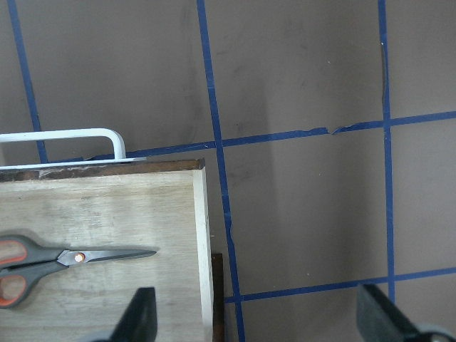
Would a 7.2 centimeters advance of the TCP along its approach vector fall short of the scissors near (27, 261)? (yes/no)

yes

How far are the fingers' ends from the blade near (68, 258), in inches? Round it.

10 inches

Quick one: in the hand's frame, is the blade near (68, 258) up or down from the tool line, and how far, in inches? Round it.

2 inches down

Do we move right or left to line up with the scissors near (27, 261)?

left

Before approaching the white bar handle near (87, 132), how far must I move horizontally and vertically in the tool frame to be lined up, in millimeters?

146 millimeters left, then 81 millimeters up

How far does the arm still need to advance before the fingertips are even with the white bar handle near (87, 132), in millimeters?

159 millimeters

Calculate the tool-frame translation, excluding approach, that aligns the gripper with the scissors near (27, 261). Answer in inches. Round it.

9 inches left, then 2 inches down

